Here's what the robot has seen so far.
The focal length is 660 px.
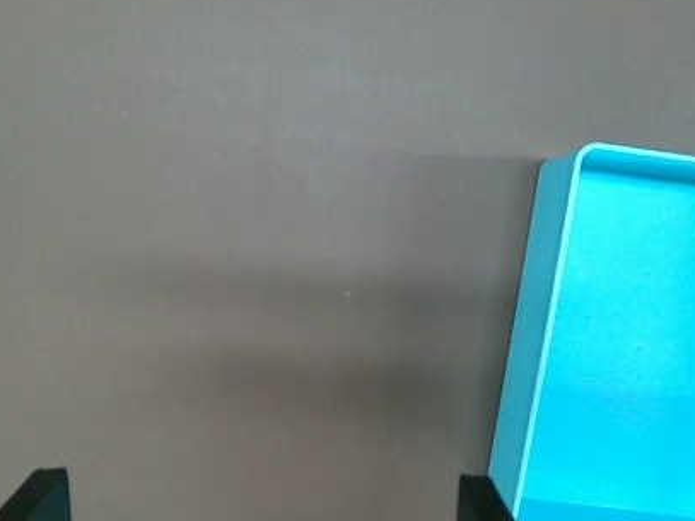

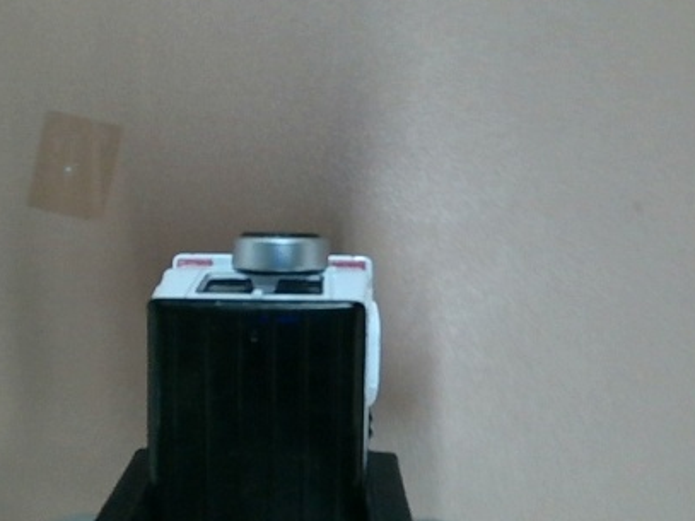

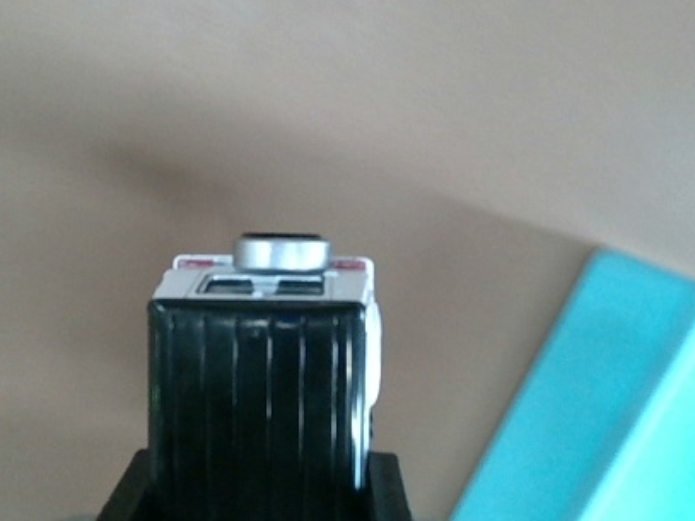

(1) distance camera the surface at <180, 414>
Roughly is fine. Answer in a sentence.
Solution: The distance between the camera and the surface at <180, 414> comes out to 13 cm.
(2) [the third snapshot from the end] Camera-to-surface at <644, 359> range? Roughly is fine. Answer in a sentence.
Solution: The distance between the camera and the surface at <644, 359> comes out to 59 cm.
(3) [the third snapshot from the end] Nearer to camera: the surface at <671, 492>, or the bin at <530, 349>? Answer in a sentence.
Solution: Comparing how far the surface at <671, 492> and the bin at <530, 349> are from the camera, the nearer is the bin at <530, 349>.
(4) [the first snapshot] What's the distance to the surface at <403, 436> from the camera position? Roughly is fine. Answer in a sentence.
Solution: The surface at <403, 436> appears at a camera distance of 59 cm.
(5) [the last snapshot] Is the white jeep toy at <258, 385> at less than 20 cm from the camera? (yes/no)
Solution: yes
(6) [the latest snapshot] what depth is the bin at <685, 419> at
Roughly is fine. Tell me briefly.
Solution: The depth of the bin at <685, 419> is 46 cm.
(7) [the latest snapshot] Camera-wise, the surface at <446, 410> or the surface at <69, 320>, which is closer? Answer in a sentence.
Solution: Of the two, the surface at <446, 410> and the surface at <69, 320>, the one nearest the camera is the surface at <69, 320>.
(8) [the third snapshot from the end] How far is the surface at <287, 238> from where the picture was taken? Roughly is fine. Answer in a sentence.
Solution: The z-distance from the camera to the surface at <287, 238> is 56 cm.
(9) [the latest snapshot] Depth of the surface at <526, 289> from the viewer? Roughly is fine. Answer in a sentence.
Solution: Seen from the camera, the surface at <526, 289> lies at a depth of 40 cm.
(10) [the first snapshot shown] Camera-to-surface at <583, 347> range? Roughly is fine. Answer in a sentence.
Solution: The surface at <583, 347> has a depth from the camera of 59 cm.
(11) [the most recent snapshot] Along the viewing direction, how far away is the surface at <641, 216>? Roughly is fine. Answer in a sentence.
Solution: The distance from the camera to the surface at <641, 216> is 40 cm.
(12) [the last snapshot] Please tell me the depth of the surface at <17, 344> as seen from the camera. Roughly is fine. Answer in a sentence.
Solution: The distance between the camera and the surface at <17, 344> comes out to 34 cm.
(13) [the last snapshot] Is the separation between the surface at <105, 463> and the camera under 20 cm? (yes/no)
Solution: no
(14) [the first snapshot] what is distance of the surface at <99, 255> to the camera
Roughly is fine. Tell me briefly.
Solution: The surface at <99, 255> sits 56 cm from the camera.
